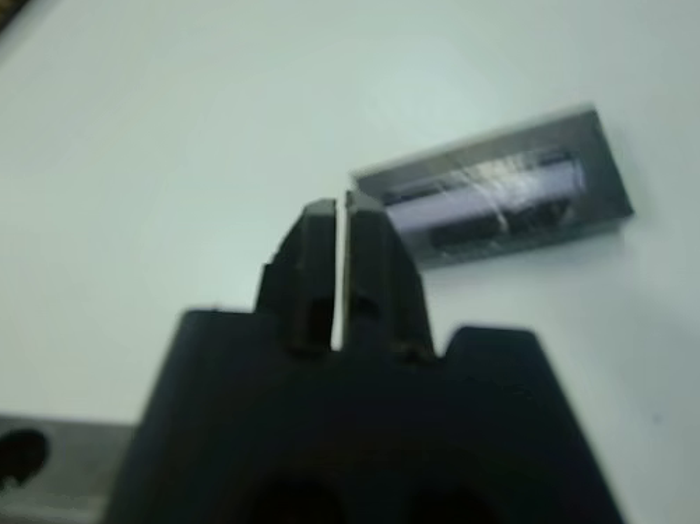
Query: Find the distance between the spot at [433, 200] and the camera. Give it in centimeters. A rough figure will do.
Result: 20 cm from the camera.
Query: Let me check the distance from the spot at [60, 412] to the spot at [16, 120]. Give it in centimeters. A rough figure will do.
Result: Roughly 34 cm in a straight line.
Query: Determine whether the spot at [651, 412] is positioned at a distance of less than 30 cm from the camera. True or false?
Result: True
